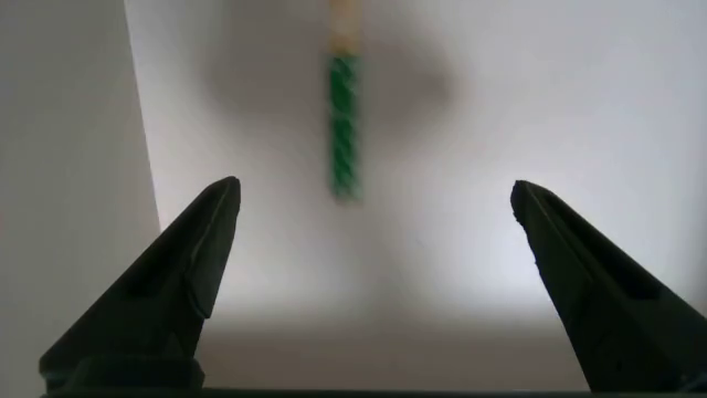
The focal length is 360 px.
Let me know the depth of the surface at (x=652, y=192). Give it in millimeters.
201 millimeters
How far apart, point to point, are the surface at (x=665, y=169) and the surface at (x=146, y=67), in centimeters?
28.6 centimeters
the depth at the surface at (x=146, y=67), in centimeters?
18.9 centimeters
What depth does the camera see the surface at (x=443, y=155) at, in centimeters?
20.0 centimeters
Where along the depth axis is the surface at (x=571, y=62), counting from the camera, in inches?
7.1 inches
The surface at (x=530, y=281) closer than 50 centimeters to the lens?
Yes
